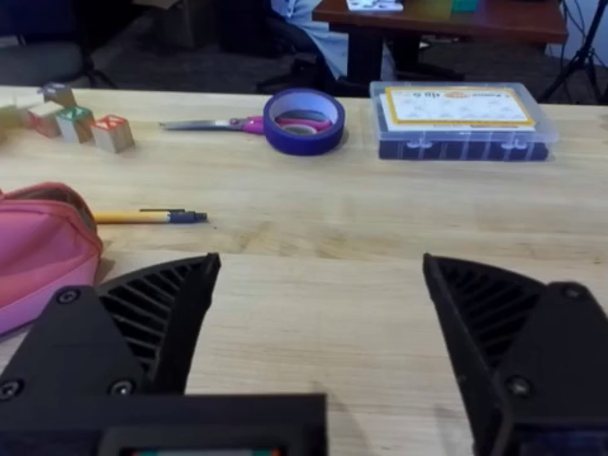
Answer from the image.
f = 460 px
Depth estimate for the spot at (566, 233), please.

Around 42.2cm.

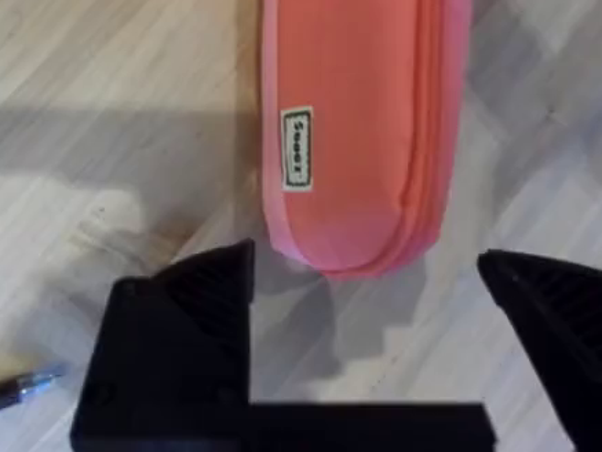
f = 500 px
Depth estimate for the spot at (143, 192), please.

Around 24.4cm.

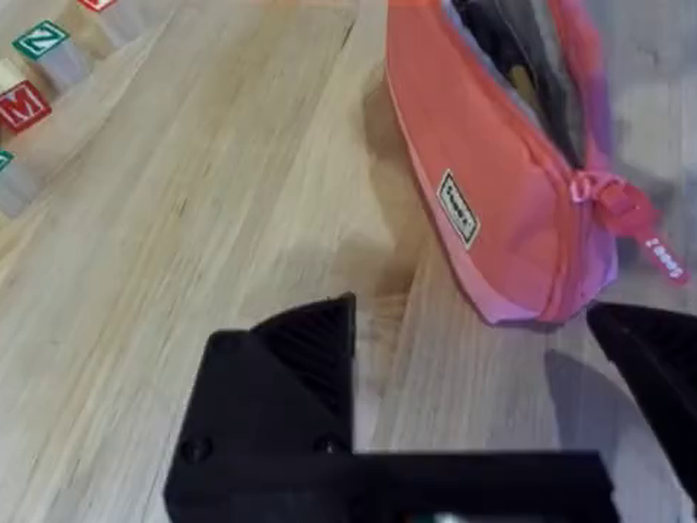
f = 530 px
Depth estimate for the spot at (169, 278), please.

Around 30.4cm.

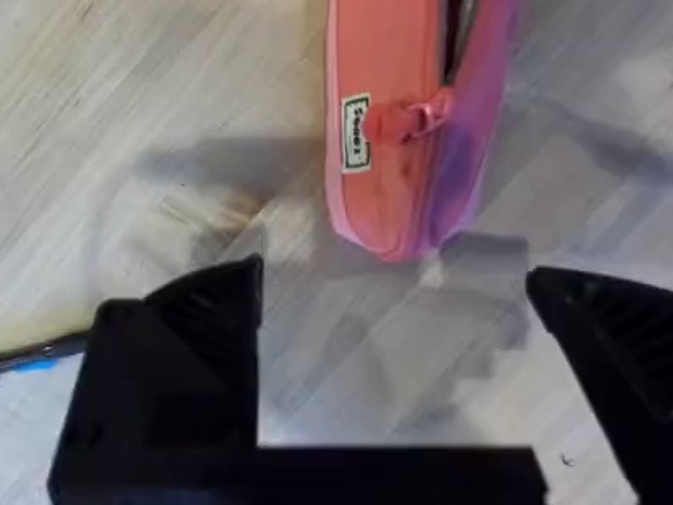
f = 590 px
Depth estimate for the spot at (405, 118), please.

Around 24.0cm.

